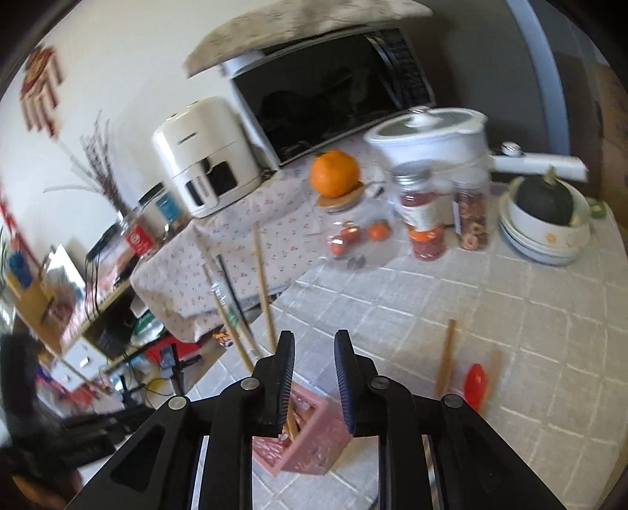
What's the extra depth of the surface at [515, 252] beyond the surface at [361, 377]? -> 196 mm more distance.
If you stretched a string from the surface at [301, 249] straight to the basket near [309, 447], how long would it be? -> Straight line: 525 mm.
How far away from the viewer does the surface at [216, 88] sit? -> I'd estimate 571 mm.
